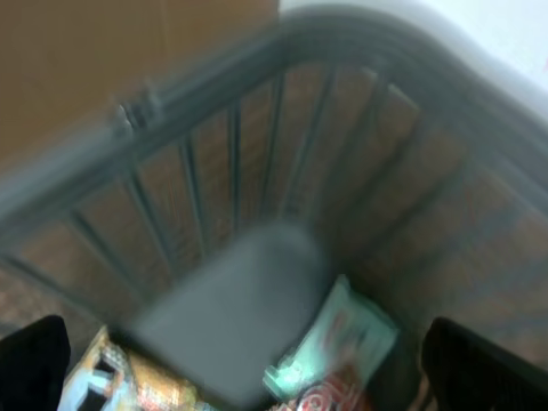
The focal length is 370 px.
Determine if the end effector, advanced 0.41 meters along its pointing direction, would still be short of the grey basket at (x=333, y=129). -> No.
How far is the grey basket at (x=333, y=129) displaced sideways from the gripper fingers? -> Right 6.9 centimeters.
